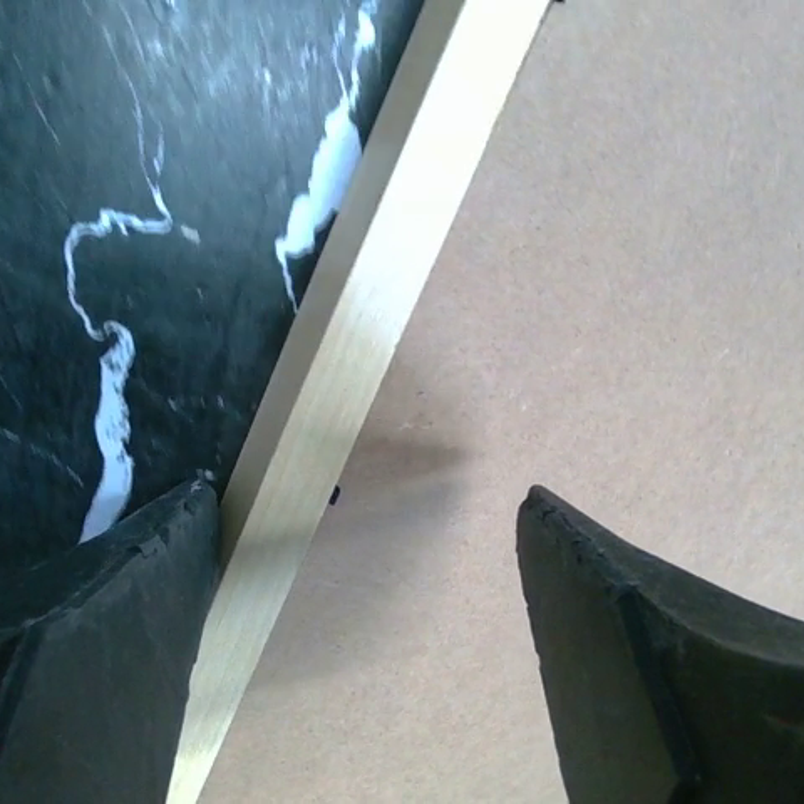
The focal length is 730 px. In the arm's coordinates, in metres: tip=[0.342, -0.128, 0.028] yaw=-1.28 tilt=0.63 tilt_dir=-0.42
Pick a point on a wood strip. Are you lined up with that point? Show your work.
Wood strip: at (349, 352)
Going straight down, the gripper lands at: (351, 481)
Error right in the picture ≈ -0.002 m
Error up in the picture ≈ 0.030 m
Picture right, in the arm's axes = (cos(yaw), sin(yaw)) = (cos(-1.28), sin(-1.28)) = (0.287, -0.958)
Picture up, in the arm's axes = (-sin(yaw), cos(yaw)) = (0.958, 0.287)
Move = error right * picture right + error up * picture up = -0.002 * (0.287, -0.958) + 0.030 * (0.958, 0.287) = (0.028, 0.011) m
Goal = tip + move = (0.342, -0.128) + (0.028, 0.011) = (0.370, -0.117) m
Length of the move = sqrt(0.028^2 + 0.011^2) = 0.030 m
Lined up (within 0.02 m)? 0.030 >= 0.02, so no
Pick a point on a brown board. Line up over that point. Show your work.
Brown board: at (751, 302)
Going straight down, the gripper lands at: (351, 481)
Error right in the picture ≈ 0.110 m
Error up in the picture ≈ 0.028 m
Picture right, in the arm's axes = (cos(yaw), sin(yaw)) = (cos(-1.28), sin(-1.28)) = (0.287, -0.958)
Picture up, in the arm's axes = (-sin(yaw), cos(yaw)) = (0.958, 0.287)
Move = error right * picture right + error up * picture up = 0.110 * (0.287, -0.958) + 0.028 * (0.958, 0.287) = (0.058, -0.097) m
Goal = tip + move = (0.342, -0.128) + (0.058, -0.097) = (0.400, -0.225) m
Length of the move = sqrt(0.058^2 + (-0.097)^2) = 0.113 m
Lined up before the move (within 0.02 m)? 0.113 >= 0.02, so no
